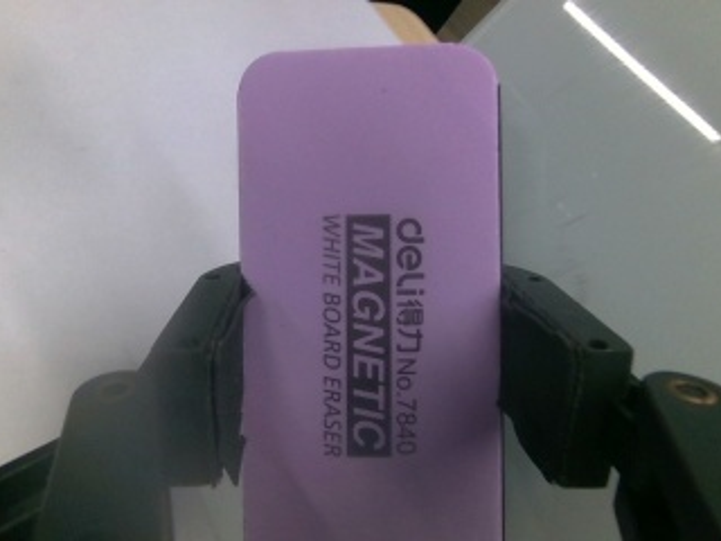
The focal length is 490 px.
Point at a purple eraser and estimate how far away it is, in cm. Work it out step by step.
Pixel: (372, 467)
Edges: (255, 295), (498, 292)
Apparent size = √((498 - 255)² + (295 - 292)²) = 243 px
Real size ≈ 4.0 cm
Distance from the camera = focal length × real size / apparent size = 490 × 4.0 / 243 = 8.1 cm
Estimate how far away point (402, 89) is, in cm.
8.3
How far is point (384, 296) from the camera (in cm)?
8.1
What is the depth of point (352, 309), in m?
0.081
